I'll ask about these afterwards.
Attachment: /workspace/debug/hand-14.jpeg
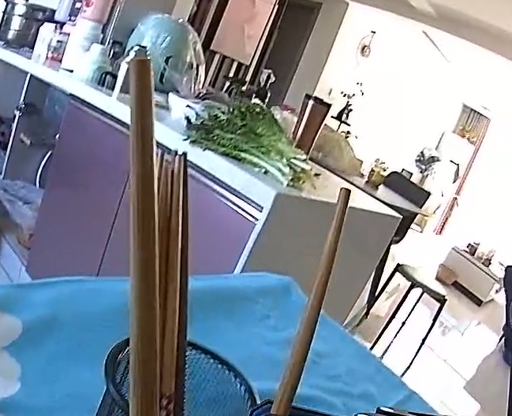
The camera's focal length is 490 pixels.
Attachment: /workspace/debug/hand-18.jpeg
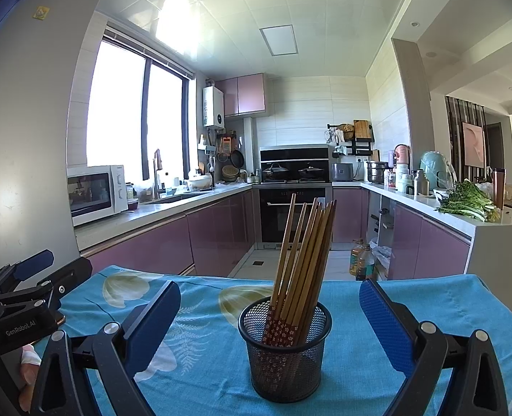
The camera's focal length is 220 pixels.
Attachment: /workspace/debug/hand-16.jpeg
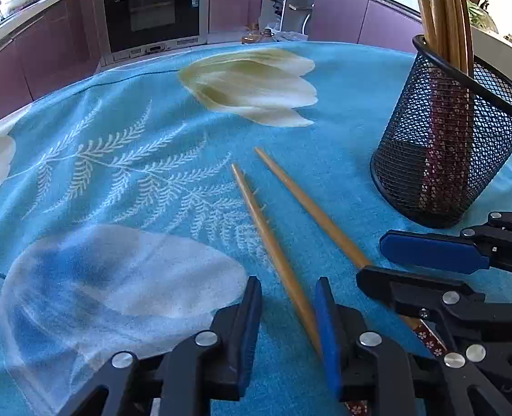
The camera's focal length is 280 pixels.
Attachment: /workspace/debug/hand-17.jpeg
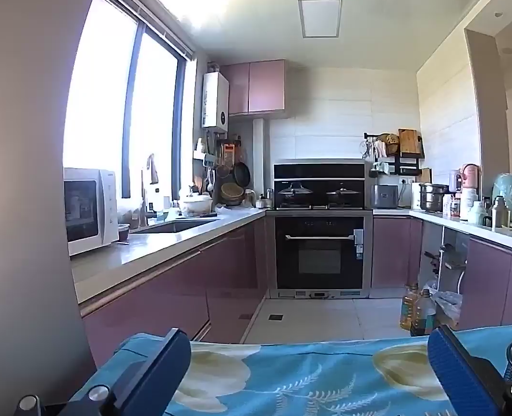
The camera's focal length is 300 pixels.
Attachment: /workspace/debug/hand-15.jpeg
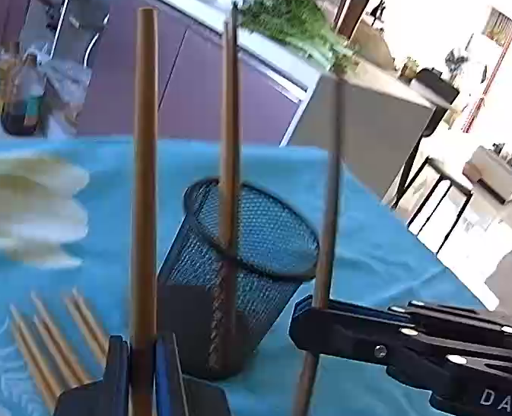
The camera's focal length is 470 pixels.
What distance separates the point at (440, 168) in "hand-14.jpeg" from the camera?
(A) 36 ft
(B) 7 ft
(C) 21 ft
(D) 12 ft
(C) 21 ft
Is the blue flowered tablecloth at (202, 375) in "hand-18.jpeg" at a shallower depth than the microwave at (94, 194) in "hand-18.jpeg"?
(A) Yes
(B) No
(A) Yes
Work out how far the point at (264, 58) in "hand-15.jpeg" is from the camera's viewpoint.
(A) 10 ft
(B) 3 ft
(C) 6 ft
(B) 3 ft
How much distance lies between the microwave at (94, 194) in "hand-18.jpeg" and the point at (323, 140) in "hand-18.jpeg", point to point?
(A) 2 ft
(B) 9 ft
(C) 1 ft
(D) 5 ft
(B) 9 ft
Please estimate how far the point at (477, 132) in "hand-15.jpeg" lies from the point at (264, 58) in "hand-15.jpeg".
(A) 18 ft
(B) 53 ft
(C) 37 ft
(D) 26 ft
(A) 18 ft
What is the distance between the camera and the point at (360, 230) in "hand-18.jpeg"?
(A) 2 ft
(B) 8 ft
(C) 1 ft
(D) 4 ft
(B) 8 ft
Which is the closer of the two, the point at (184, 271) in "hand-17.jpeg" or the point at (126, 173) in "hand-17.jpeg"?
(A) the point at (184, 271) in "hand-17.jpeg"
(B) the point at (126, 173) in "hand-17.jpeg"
(A) the point at (184, 271) in "hand-17.jpeg"
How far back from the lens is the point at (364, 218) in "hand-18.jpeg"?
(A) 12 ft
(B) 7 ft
(B) 7 ft
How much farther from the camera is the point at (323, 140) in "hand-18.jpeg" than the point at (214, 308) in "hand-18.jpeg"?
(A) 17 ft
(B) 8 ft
(B) 8 ft
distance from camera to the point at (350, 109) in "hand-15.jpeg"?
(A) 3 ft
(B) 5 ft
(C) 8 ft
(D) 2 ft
(A) 3 ft
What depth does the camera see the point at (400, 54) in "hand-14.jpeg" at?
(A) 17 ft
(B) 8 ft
(A) 17 ft
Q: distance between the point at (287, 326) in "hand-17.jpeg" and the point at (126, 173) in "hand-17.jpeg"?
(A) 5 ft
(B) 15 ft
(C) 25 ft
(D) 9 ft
(A) 5 ft
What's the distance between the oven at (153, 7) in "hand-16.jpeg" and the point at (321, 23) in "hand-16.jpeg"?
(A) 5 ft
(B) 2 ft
(A) 5 ft
